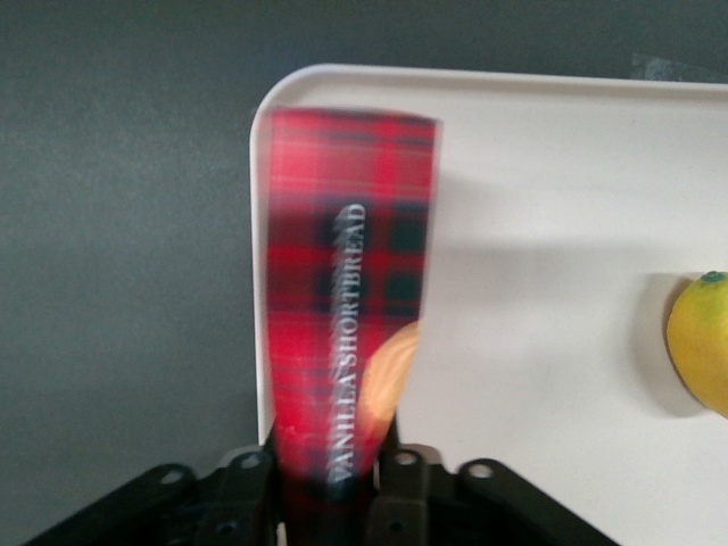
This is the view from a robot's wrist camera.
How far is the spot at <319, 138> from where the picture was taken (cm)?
10.4 centimetres

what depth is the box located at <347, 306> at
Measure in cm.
10.9 centimetres

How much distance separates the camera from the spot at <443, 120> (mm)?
203 millimetres

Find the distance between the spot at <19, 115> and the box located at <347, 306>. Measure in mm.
176 millimetres

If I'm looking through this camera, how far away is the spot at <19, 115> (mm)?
184 millimetres

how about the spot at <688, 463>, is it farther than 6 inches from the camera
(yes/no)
yes

